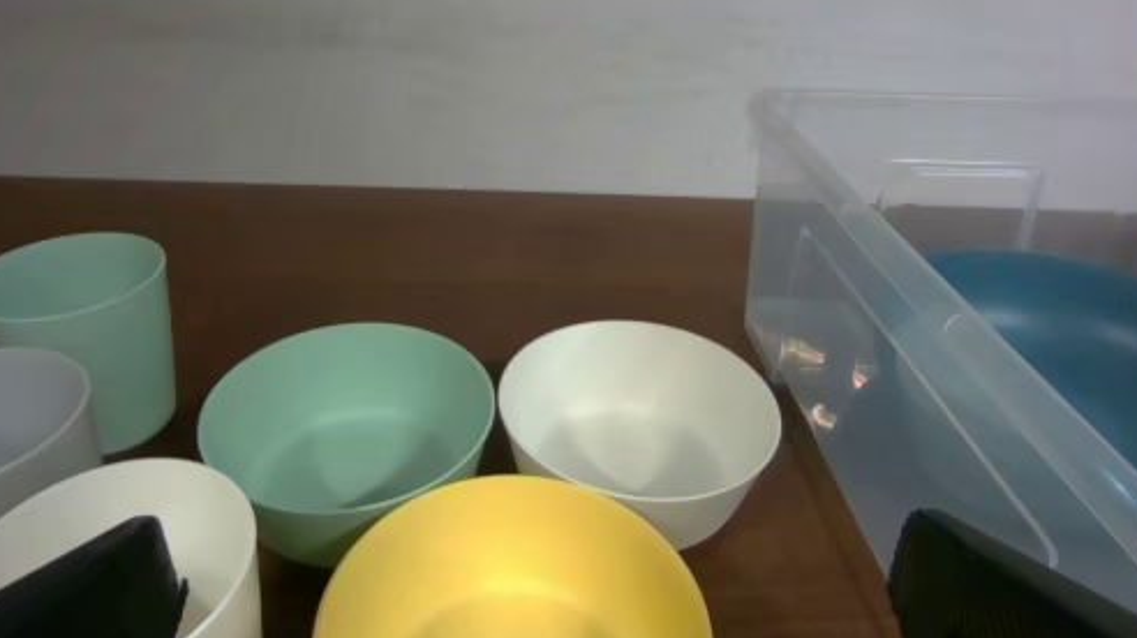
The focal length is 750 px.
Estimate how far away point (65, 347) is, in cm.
30.2
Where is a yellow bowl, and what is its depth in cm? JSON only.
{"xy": [511, 597], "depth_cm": 28.3}
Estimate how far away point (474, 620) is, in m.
0.276
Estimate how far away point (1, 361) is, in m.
0.273
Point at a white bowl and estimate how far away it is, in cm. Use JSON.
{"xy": [641, 414], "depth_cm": 37.9}
